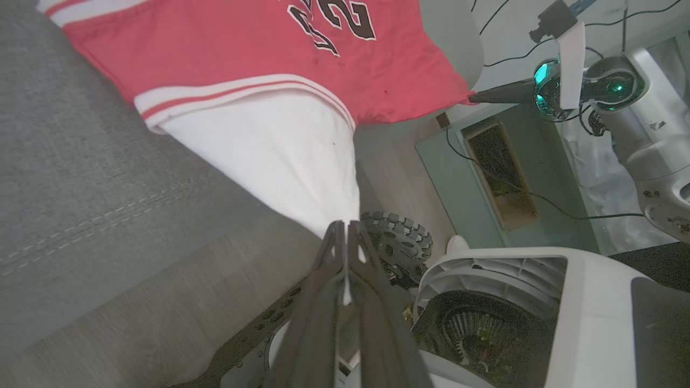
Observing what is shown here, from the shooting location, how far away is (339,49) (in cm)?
27.9

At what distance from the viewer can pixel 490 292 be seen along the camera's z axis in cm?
26.0

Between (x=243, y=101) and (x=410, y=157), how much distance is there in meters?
0.907

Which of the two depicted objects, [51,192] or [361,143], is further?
[361,143]

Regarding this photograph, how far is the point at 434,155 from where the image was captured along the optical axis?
1004 millimetres

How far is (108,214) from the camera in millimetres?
164

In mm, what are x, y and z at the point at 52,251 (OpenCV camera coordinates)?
(-173, 39, 147)

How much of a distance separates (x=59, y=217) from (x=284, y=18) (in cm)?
21.9

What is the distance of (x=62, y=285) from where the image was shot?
0.160 m

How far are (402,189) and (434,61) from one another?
2.010 ft

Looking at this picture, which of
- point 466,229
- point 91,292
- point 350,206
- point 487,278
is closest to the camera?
point 350,206

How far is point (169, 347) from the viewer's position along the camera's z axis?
1.448 ft

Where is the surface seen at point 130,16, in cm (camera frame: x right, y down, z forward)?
(-11.9, -9.5, 14.1)

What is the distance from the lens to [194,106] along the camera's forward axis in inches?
5.81

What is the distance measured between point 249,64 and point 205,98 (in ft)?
0.160

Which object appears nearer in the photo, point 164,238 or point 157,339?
point 164,238

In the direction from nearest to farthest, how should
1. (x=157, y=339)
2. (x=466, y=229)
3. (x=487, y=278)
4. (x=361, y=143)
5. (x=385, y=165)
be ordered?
(x=487, y=278)
(x=361, y=143)
(x=157, y=339)
(x=385, y=165)
(x=466, y=229)

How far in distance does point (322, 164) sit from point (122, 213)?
0.462 feet

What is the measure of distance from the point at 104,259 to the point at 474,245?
113.2cm

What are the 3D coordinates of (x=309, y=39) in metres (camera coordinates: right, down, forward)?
(-0.031, -0.140, 0.247)

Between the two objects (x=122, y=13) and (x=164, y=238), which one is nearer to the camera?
(x=122, y=13)

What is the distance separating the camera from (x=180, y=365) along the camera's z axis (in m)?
0.445

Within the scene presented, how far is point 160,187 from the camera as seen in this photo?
0.608 feet
